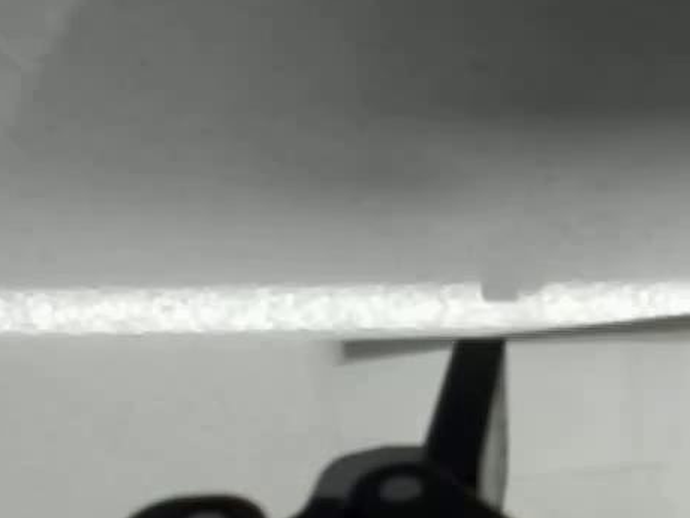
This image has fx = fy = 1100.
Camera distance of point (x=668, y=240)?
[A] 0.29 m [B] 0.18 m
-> B
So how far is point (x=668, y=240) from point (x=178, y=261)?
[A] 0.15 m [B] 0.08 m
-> B
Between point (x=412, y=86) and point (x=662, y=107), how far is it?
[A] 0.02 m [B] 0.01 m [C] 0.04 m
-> C
